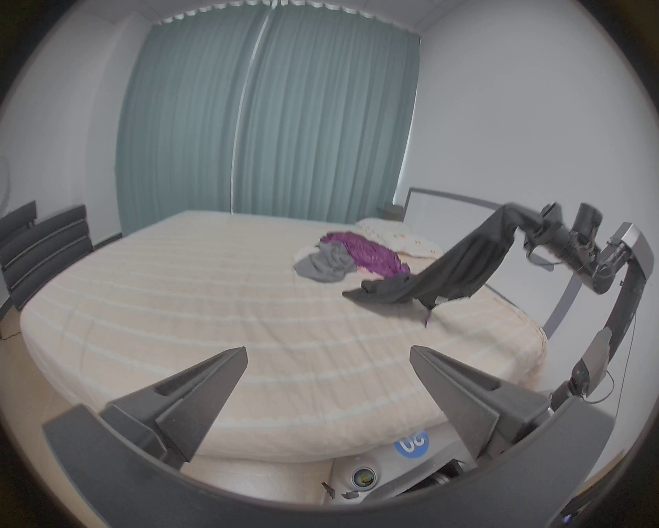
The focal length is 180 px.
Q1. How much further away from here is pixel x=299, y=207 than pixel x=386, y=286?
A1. 1247 mm

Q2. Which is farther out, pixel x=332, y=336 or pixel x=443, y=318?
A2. Pixel x=443, y=318

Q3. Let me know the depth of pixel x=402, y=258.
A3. 970 mm

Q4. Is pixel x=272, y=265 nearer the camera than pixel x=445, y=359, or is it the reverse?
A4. Pixel x=445, y=359

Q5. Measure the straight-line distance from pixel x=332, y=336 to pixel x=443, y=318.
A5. 385 mm

